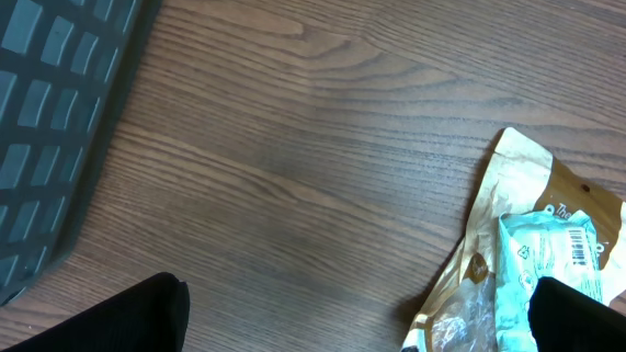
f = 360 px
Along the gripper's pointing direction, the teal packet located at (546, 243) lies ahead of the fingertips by 121 millimetres.
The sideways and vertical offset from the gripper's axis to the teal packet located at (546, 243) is 131 millimetres to the right and 77 millimetres down.
